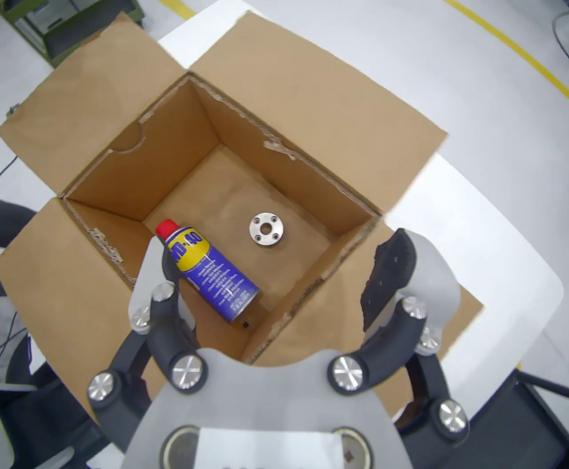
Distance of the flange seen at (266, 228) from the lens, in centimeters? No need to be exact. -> 37
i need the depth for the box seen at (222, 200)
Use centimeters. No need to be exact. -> 40
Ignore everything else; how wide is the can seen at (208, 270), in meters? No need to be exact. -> 0.06
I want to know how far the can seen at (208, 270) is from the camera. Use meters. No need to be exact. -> 0.31
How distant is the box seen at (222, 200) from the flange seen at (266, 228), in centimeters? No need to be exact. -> 10
